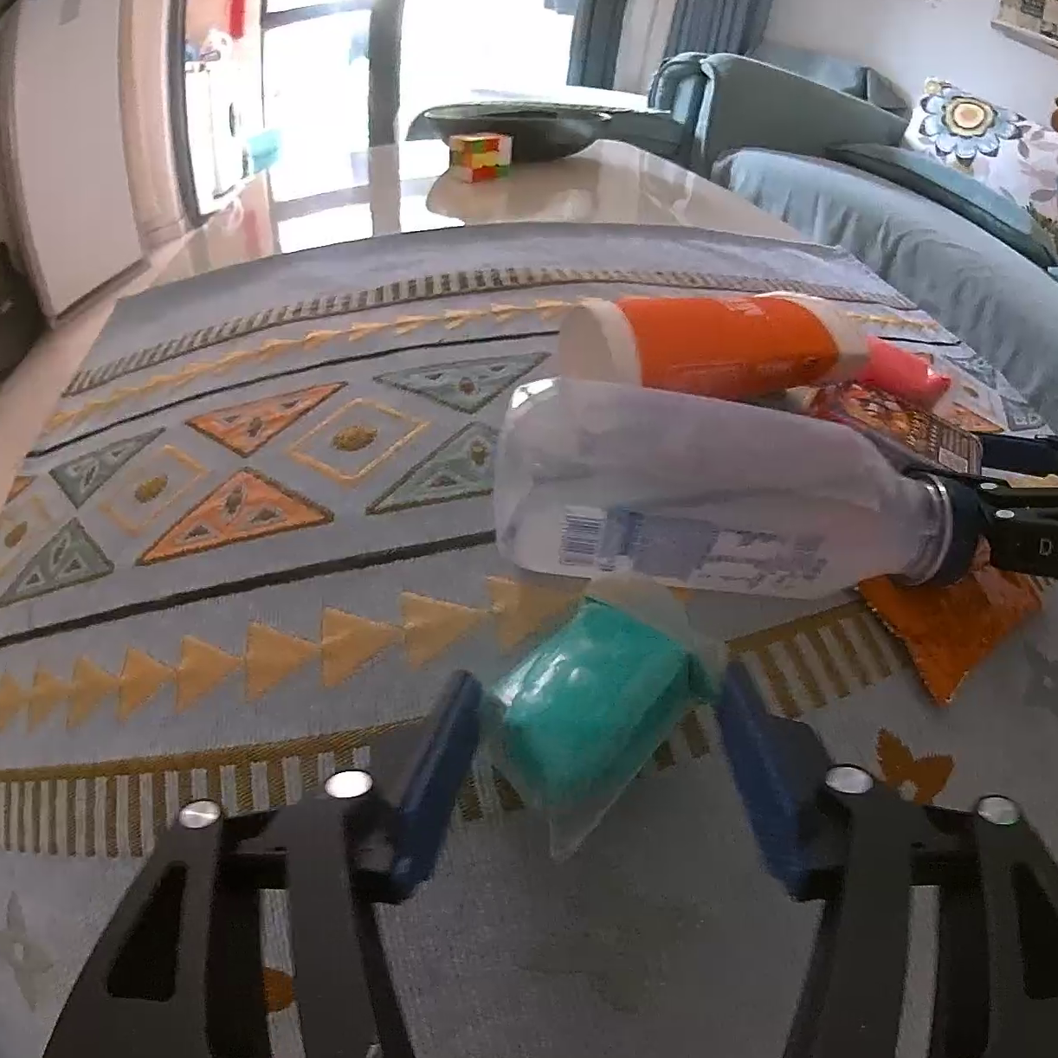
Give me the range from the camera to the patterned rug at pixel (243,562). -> 15.3 cm
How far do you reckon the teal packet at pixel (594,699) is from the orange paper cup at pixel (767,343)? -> 15.2 cm
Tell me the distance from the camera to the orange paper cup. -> 19.1 cm
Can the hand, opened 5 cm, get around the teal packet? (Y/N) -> Y
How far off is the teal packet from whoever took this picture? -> 11.4 cm
